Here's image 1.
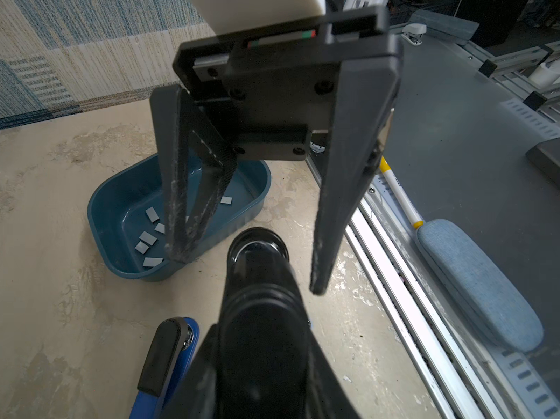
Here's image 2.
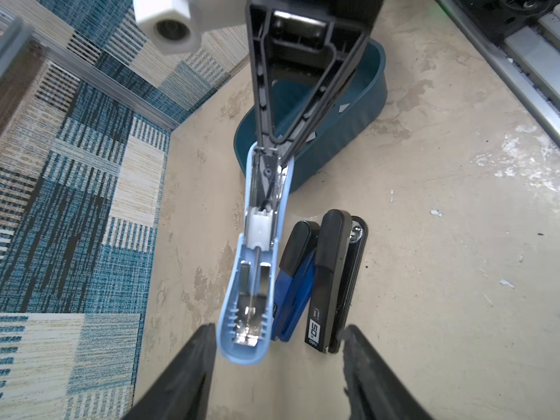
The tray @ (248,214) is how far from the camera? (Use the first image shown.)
About 13.2 in
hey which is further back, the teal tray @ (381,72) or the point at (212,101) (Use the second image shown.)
The point at (212,101)
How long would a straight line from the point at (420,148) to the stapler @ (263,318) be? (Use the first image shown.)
About 20.4 in
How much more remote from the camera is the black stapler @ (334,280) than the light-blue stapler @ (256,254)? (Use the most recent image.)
About 4.9 in
